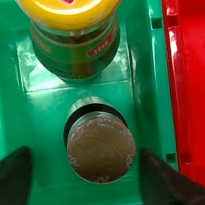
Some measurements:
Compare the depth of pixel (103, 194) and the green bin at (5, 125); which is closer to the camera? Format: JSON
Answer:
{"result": "green bin at (5, 125)"}
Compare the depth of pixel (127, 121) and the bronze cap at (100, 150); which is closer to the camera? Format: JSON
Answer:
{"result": "bronze cap at (100, 150)"}
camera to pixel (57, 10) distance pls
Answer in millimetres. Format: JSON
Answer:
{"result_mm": 82}
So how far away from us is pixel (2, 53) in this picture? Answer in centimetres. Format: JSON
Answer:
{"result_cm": 21.7}
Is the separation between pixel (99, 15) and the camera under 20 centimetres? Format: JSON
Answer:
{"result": true}
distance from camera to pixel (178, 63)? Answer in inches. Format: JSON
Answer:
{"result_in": 7.9}
